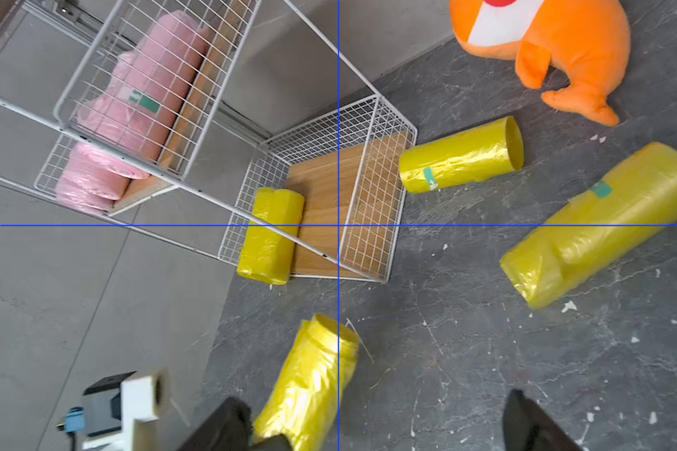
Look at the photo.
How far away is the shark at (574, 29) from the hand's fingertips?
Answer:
34 centimetres.
